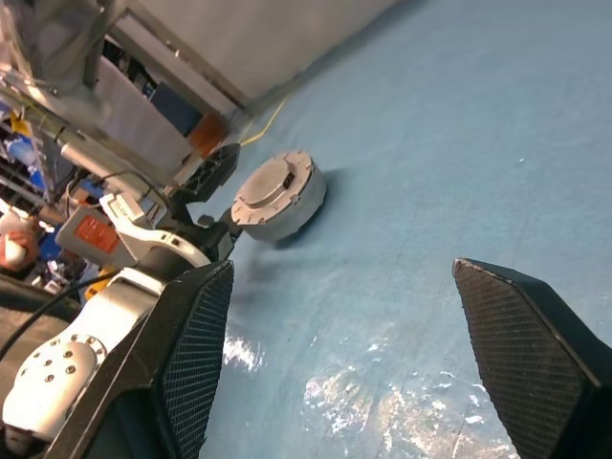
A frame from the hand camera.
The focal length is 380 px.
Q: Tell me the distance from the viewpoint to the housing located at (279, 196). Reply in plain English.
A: Relative to the camera, the housing located at (279, 196) sits at a depth of 13.7 in.
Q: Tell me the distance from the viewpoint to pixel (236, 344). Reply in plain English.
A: Relative to the camera, pixel (236, 344) sits at a depth of 13.3 in.
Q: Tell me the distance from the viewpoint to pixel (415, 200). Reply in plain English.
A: Relative to the camera, pixel (415, 200) sits at a depth of 11.2 in.
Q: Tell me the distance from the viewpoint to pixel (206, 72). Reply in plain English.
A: Relative to the camera, pixel (206, 72) sits at a depth of 35.8 in.
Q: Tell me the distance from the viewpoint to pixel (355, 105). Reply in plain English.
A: Relative to the camera, pixel (355, 105) sits at a depth of 19.0 in.
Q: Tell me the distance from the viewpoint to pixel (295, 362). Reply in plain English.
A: Relative to the camera, pixel (295, 362) sits at a depth of 10.3 in.
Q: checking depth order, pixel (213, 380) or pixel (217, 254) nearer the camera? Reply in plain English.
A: Comparing pixel (213, 380) with pixel (217, 254), the nearer to the camera is pixel (213, 380).
